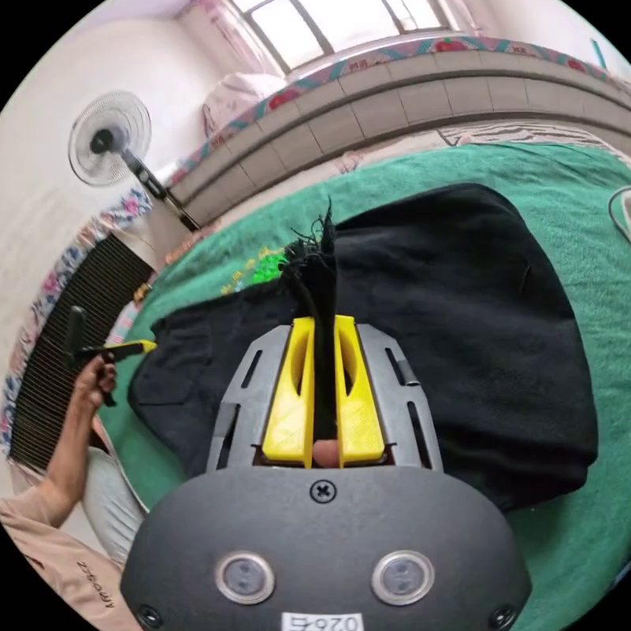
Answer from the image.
Along the viewing direction, how far away is the spot at pixel (298, 196)? No need to be exact.
approximately 63 cm

farther from camera: the spot at pixel (213, 269) or the spot at pixel (310, 153)?
the spot at pixel (310, 153)

Distance from camera to the spot at pixel (214, 138): does it exceed 200 cm? Return a boolean.
false

Need to know if the spot at pixel (292, 137) is further from the camera than the spot at pixel (246, 240). Return a boolean.
true

